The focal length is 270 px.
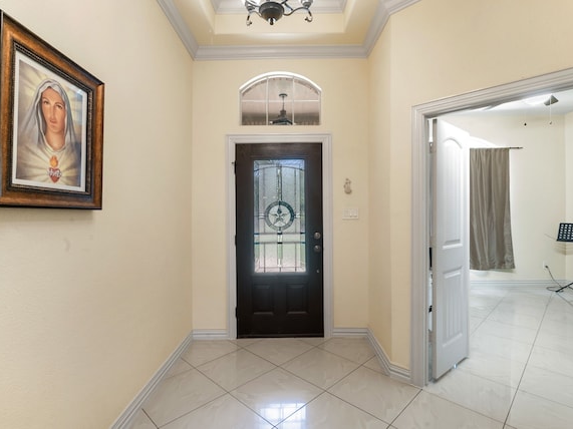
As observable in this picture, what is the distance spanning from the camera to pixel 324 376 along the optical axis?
2.19 m

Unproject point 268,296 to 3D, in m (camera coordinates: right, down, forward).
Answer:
(-0.19, 0.89, 2.91)

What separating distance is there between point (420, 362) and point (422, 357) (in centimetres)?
4

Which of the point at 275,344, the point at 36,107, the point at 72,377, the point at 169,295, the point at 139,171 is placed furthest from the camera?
the point at 275,344

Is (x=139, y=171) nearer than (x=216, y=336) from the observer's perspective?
Yes

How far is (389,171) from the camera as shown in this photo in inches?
86.8

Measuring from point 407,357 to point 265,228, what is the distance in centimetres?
176

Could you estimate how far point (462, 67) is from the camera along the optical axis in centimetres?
179

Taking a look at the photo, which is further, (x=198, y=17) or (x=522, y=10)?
(x=198, y=17)

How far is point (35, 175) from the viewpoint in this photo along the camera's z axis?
1.10 meters

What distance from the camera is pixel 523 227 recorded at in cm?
459

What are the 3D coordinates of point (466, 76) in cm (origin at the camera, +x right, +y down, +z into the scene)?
(122, -94, 177)

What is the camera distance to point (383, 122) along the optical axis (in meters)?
2.33

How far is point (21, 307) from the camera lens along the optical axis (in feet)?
3.49

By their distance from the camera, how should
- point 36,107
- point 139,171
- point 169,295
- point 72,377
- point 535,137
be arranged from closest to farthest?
point 36,107 → point 72,377 → point 139,171 → point 169,295 → point 535,137

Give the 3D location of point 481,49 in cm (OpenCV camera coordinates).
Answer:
(127, -108, 170)

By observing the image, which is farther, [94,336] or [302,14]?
[302,14]

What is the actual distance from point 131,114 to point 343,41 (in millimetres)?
2148

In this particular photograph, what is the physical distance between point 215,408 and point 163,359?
2.09 ft

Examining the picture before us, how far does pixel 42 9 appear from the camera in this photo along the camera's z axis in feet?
3.76

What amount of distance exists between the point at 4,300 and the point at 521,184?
6.36 meters

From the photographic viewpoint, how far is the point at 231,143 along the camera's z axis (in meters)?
2.86

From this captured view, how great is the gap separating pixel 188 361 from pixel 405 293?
202 cm
